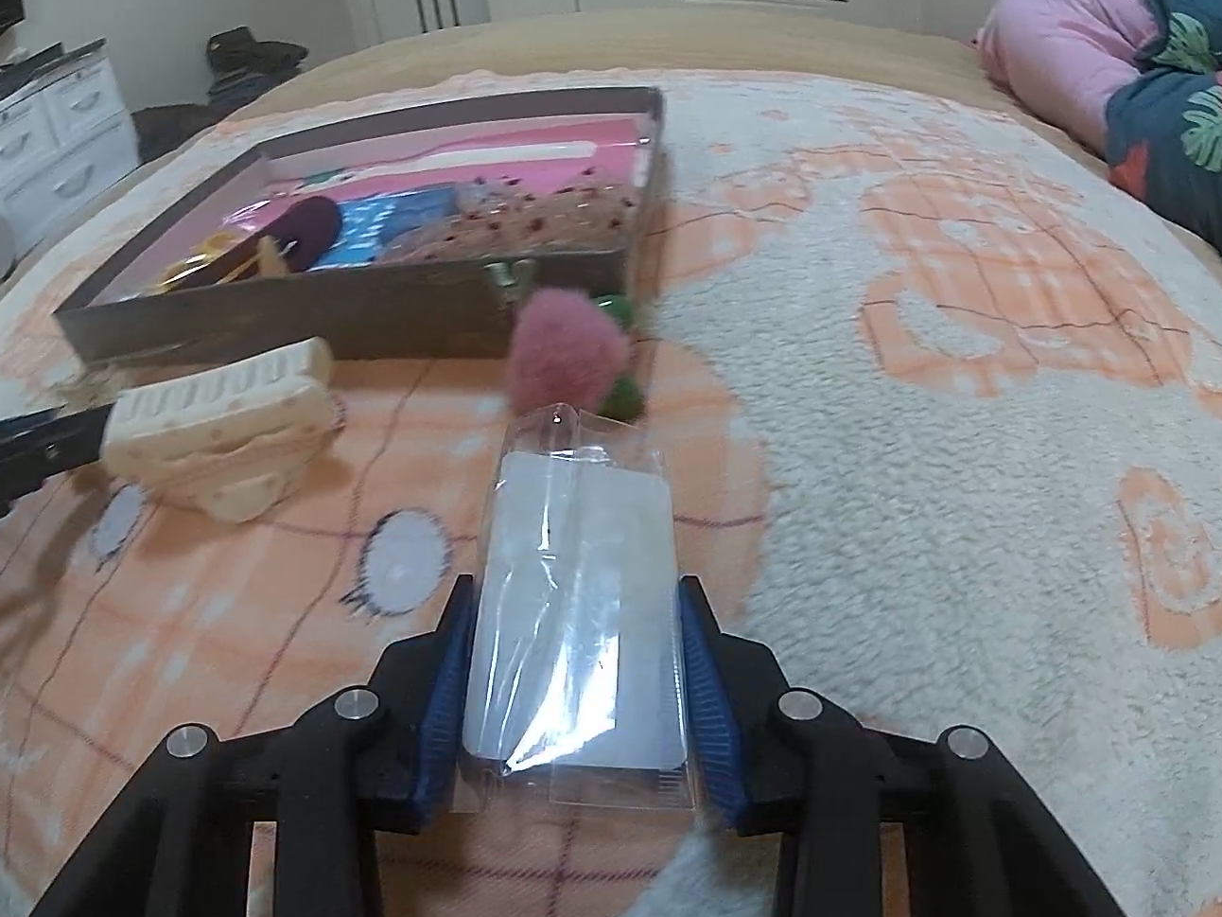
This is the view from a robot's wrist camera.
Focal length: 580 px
**Question:** Can I get the width of the fuzzy pink pompom located at (567, 349)? (Unit: meters) Digits only.
**Answer:** 0.032

**Question:** Say the depth of the fuzzy pink pompom located at (567, 349). (Unit: meters) Digits only.
**Answer:** 0.147

